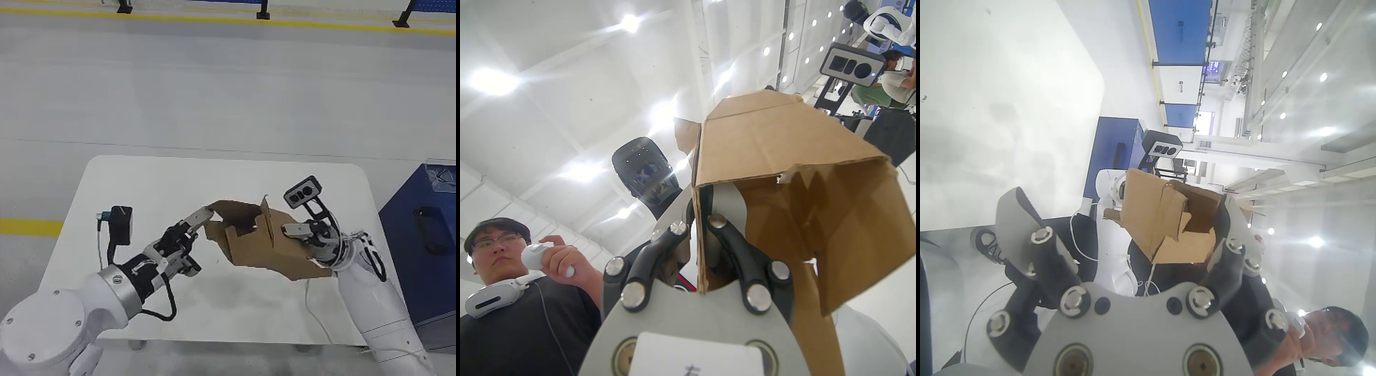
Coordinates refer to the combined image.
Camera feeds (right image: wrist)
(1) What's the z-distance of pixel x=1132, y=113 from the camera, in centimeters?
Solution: 302.2
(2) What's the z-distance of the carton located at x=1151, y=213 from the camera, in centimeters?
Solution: 16.9
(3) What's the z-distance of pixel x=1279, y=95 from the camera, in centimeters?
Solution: 470.8
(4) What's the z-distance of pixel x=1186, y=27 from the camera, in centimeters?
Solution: 267.5
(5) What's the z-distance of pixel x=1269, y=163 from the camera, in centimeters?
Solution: 554.6
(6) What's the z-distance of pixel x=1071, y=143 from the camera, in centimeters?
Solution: 59.2
